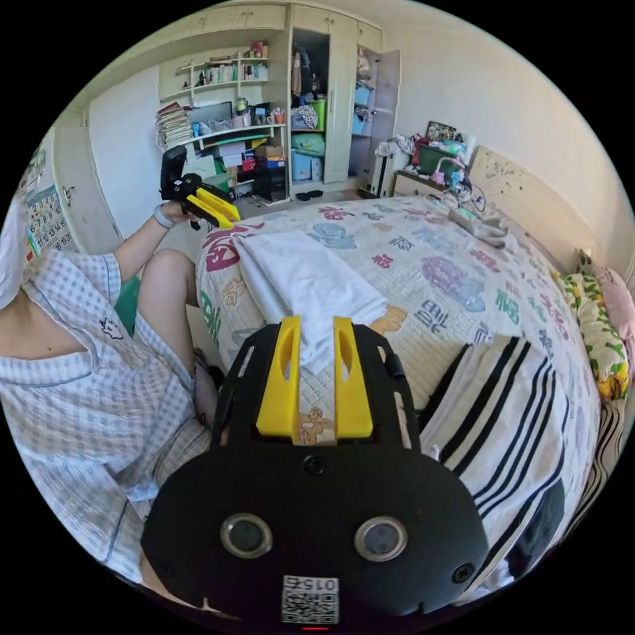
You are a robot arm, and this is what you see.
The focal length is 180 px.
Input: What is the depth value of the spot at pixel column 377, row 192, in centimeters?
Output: Estimated at 184.8 centimeters.
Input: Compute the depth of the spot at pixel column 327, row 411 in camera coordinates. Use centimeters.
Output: Roughly 22.9 centimeters.
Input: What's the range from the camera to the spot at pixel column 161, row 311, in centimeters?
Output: About 42.6 centimeters from the camera.
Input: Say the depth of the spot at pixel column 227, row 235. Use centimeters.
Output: The spot at pixel column 227, row 235 sits about 44.2 centimeters away.
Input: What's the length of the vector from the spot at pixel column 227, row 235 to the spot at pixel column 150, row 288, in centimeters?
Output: They're about 26.9 centimeters apart.
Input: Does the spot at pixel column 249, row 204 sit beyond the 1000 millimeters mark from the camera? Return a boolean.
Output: True
